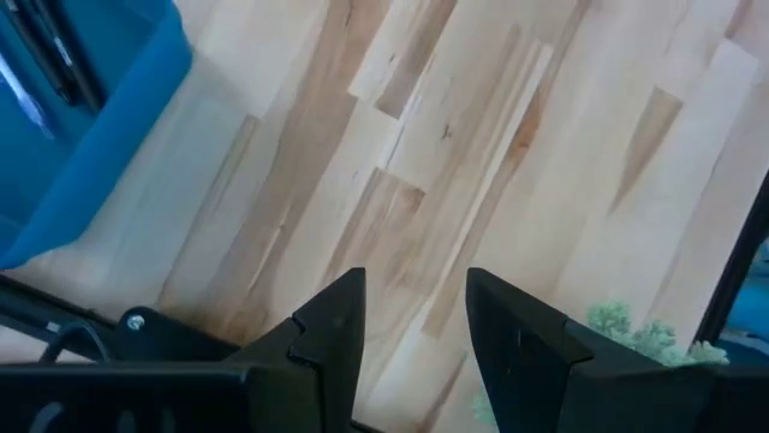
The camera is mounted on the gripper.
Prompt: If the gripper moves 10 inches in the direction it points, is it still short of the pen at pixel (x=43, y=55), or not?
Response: Nope

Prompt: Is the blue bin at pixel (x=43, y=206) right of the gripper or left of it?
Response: I'd say left.

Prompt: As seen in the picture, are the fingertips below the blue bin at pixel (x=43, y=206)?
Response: Yep.

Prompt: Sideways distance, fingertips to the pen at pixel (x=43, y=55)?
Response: Roughly 9.4 inches to the left.

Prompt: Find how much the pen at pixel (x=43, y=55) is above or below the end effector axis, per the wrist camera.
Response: About 2.8 inches up.

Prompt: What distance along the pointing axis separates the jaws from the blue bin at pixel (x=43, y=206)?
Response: It's 3.7 inches.

